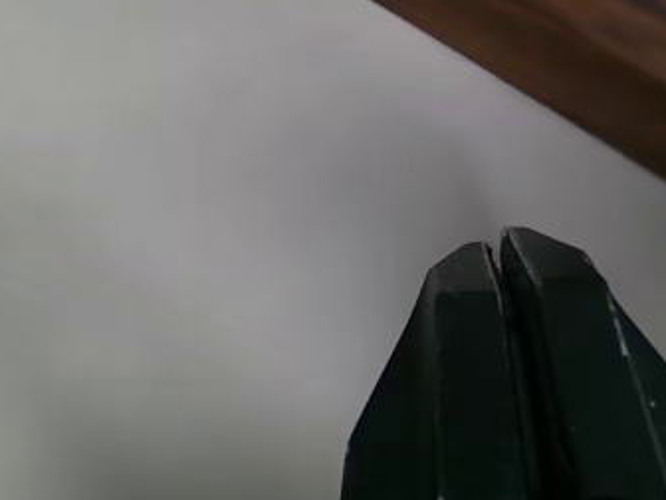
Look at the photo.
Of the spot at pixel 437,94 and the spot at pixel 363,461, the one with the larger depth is the spot at pixel 437,94.
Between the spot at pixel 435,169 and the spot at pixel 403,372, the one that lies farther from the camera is the spot at pixel 435,169.
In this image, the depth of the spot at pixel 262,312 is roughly 12.4 centimetres.
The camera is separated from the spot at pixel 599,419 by 6.0 centimetres.
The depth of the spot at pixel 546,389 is 6.4 centimetres.
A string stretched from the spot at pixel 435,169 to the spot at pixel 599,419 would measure 7.6 centimetres.
